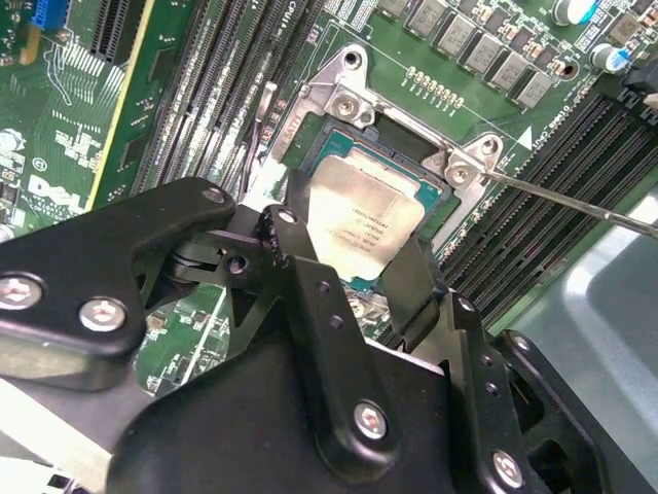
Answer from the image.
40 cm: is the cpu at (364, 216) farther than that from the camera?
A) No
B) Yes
A
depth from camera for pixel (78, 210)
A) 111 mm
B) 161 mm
B
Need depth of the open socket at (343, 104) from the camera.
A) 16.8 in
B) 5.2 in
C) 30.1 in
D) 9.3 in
B
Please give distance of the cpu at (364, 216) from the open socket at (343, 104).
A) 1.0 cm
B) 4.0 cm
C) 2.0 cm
B
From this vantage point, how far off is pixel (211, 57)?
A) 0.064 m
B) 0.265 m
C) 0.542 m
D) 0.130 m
D
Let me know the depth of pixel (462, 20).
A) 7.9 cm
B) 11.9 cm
B
